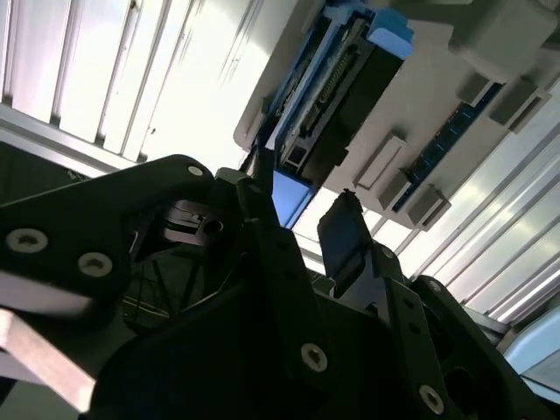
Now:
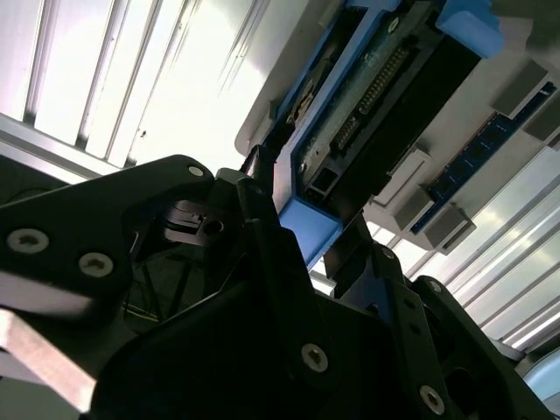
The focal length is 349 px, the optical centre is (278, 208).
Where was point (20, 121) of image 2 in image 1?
[47, 122]
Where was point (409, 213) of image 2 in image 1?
[390, 194]
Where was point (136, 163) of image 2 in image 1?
[147, 158]
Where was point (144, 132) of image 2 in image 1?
[154, 129]
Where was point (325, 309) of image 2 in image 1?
on the gripper
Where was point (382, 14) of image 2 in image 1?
[339, 26]
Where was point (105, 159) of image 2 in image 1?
[120, 154]
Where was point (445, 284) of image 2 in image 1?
[431, 261]
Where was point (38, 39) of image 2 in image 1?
[63, 52]
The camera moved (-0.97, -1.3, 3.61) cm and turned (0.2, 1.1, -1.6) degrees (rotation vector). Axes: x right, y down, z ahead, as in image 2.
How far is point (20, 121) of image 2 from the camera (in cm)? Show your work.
Same point in image 1: (47, 122)
Lens distortion: small
Without the rotation = (47, 122) rotated by (-0.2, -1.1, 1.6) degrees = (40, 116)
Disparity in x = 40 - 20 = 20 px
Pixels from centre = 40 - 278 = -238 px
Depth = (focal length * move right - pixels from centre * move ahead) / disparity = (349 * (-0.97) - (-238) * 3.61) / 20 = (-338.53 - (-859.18)) / 20 = 520.65 / 20 = 26.0 cm
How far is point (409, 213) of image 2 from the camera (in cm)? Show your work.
Same point in image 1: (390, 194)
Lens distortion: small
Without the rotation = (390, 194) rotated by (-0.2, -1.1, 1.6) degrees = (383, 198)
Disparity in x = 383 - 409 = -26 px
Pixels from centre = 383 - 278 = 105 px
Depth = (focal length * move right - pixels from centre * move ahead) / disparity = (349 * (-0.97) - 105 * 3.61) / (-26) = (-338.53 - 379.05) / (-26) = -717.58 / (-26) = 27.6 cm
